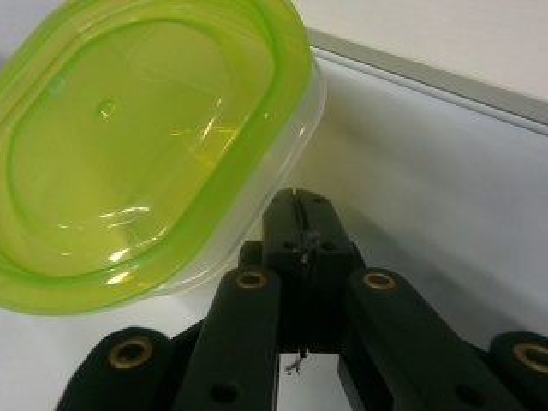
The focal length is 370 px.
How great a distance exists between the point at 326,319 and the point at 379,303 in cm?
1.6

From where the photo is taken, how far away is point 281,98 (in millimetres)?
127

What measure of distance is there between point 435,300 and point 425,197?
3.3 cm

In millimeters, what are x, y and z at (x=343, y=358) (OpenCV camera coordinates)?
(14, 32, 77)

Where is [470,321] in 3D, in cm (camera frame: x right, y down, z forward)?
(5.4, 3.2, 10.5)

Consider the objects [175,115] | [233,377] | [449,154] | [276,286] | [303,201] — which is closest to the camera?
[233,377]

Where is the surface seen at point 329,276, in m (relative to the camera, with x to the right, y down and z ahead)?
(0.011, 0.015, 0.078)

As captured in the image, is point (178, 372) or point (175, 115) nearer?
point (178, 372)

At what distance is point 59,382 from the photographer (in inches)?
5.16

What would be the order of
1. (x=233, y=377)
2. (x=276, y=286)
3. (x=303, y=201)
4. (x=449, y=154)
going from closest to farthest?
(x=233, y=377), (x=276, y=286), (x=303, y=201), (x=449, y=154)

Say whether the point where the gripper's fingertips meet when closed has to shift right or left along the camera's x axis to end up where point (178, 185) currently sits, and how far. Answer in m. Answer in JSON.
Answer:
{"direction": "left", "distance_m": 0.038}

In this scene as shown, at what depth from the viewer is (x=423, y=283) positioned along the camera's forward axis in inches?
4.42

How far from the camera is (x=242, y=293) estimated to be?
0.069 m

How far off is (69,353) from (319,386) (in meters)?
0.093

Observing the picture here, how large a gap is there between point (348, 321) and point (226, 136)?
0.278ft

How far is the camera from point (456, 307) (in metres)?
0.107

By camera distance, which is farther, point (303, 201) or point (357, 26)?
point (357, 26)

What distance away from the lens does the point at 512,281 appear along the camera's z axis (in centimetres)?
10.6

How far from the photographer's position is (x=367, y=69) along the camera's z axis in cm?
14.8

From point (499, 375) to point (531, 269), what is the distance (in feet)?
0.203

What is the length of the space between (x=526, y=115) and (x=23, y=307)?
0.184 metres

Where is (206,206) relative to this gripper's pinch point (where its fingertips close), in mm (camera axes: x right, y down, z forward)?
(-25, -6, 4)

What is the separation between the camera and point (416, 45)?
0.433 ft

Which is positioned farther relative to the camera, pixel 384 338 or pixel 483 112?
pixel 483 112

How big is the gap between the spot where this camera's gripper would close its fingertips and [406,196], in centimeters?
4.3

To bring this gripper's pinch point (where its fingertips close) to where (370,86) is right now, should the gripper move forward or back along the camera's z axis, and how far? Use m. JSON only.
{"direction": "forward", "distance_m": 0.034}

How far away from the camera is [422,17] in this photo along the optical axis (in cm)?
13.6
